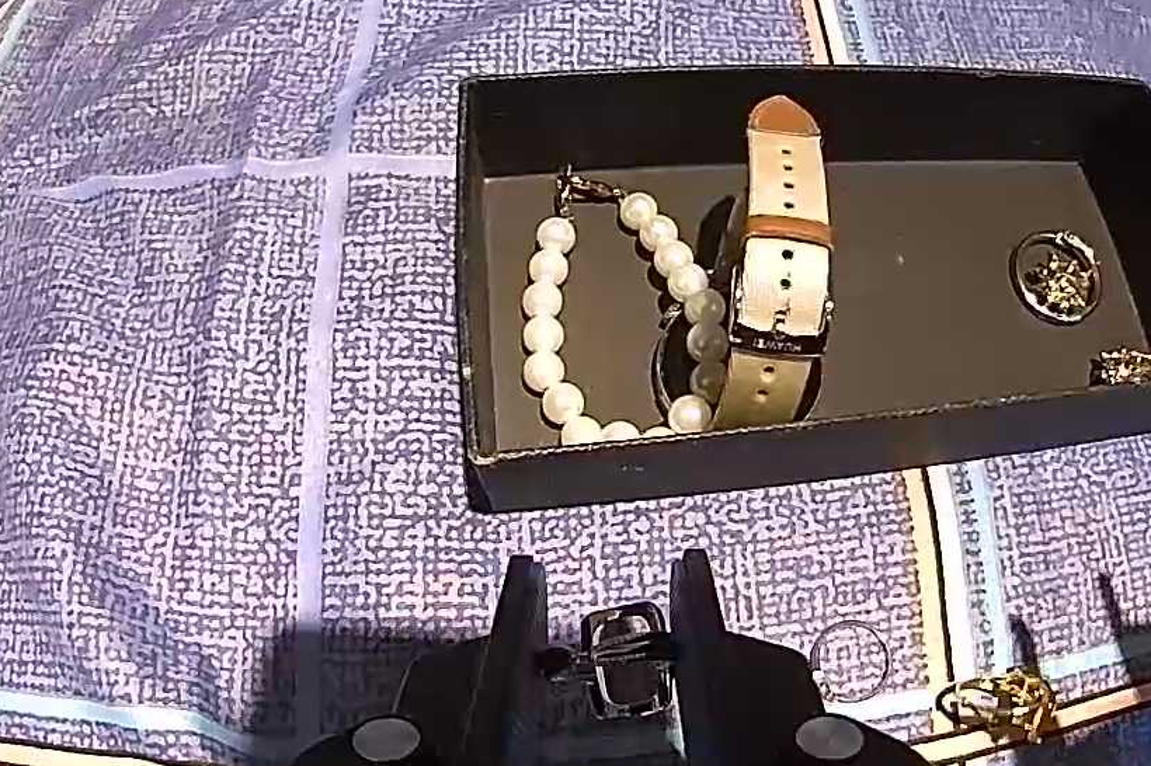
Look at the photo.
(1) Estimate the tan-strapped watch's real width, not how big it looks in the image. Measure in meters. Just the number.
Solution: 0.020
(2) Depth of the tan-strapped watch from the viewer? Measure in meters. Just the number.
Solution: 0.162
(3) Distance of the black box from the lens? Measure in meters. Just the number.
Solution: 0.245
